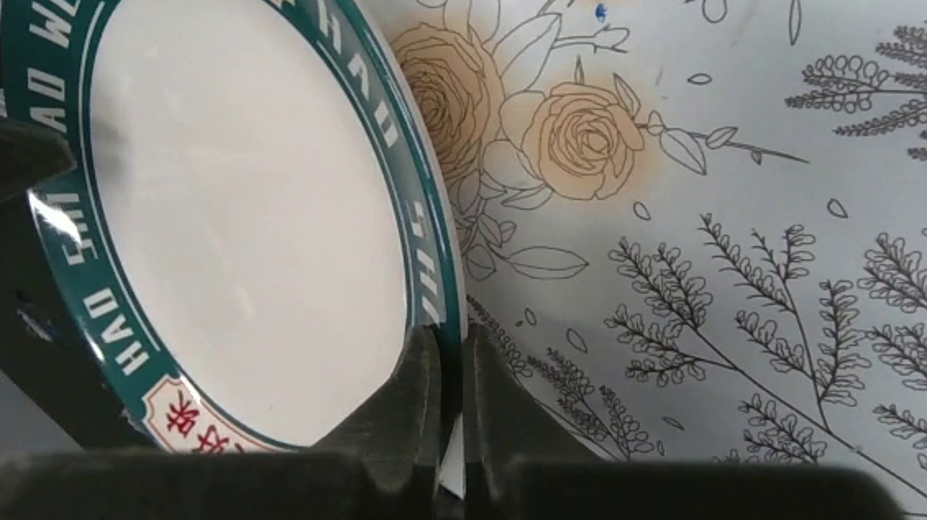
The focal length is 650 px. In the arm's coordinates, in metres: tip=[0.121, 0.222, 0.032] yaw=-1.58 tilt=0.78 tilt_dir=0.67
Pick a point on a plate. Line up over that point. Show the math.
Plate: pixel (250, 240)
Going straight down, the gripper lands at: (504, 312)
Offset right in the image ≈ -0.086 m
Offset up in the image ≈ 0.008 m
Image right, in the arm's axes = (cos(yaw), sin(yaw)) = (cos(-1.58), sin(-1.58)) = (-0.009, -1.000)
Image up, in the arm's axes = (-sin(yaw), cos(yaw)) = (1.000, -0.009)
Move = offset right × image right + offset up × image up = -0.086 × (-0.009, -1.000) + 0.008 × (1.000, -0.009) = (0.009, 0.086) m
Target = tip + move = (0.121, 0.222) + (0.009, 0.086) = (0.130, 0.308) m
Distance to move = √(0.009² + 0.086²) = 0.086 m
Lined up already (within 0.02 m)? 0.086 ≥ 0.02, so no
